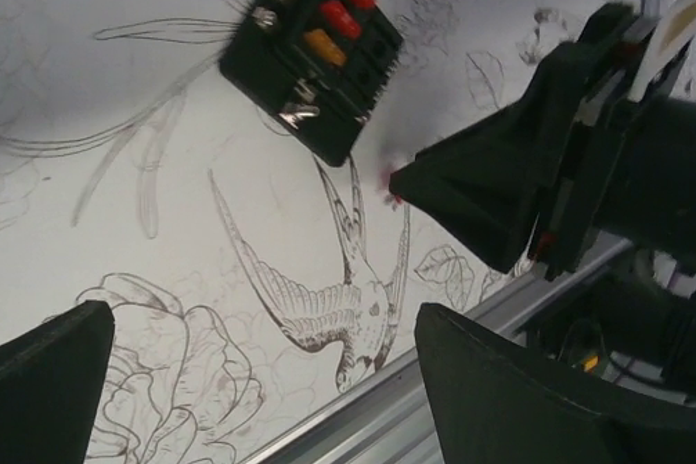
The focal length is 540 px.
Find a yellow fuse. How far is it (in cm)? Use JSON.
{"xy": [318, 40], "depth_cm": 22.9}
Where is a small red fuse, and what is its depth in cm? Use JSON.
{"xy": [334, 10], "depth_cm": 23.0}
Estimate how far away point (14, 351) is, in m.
0.104
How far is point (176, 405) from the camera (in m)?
0.263
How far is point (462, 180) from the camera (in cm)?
25.8
